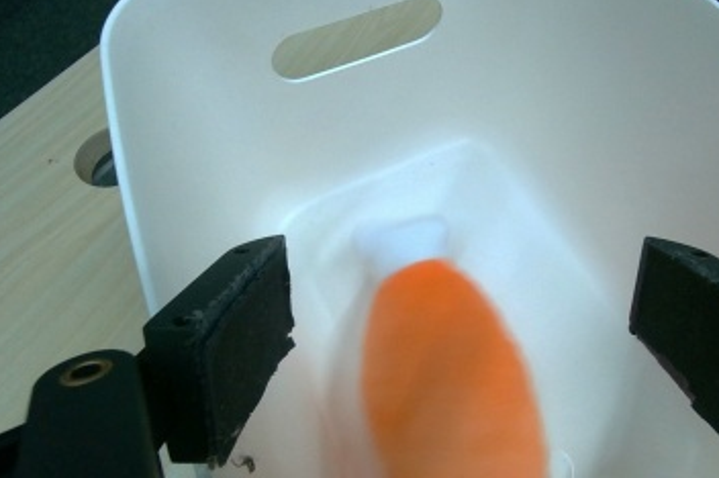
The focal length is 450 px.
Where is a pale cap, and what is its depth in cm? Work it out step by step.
Position in the image: (399, 237)
Edges: (362, 256), (447, 226)
Apparent size = √((447 - 362)² + (256 - 226)²) = 90 px
Physical size ≈ 5.3 cm
Distance from the camera = focal length × physical size / apparent size = 450 × 5.3 / 90 = 26.5 cm
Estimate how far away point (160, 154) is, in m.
0.141
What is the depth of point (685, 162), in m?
0.189
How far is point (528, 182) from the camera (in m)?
0.276
